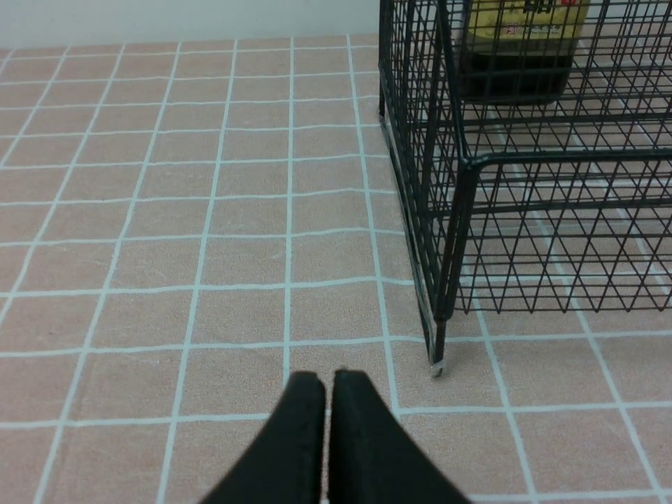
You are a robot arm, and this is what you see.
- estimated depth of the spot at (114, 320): 0.34 metres
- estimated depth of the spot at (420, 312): 0.34 metres
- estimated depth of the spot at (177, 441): 0.28 metres
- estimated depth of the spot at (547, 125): 0.47 metres
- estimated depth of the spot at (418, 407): 0.30 metres
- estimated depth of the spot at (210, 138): 0.48 metres
